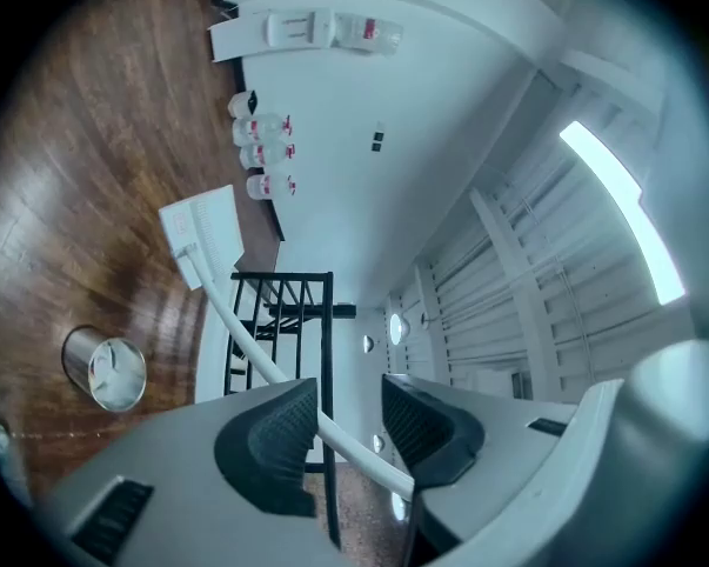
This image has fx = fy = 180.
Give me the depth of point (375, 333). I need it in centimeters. The depth is 566.7 centimeters.
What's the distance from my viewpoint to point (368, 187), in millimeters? The depth is 2068 millimeters.
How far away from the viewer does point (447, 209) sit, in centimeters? About 228.5 centimeters.
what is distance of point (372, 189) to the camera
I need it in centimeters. Around 210.0 centimeters.
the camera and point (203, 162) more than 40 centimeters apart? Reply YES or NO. YES
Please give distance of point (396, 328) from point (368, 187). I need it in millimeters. Around 2101 millimeters, point to point.
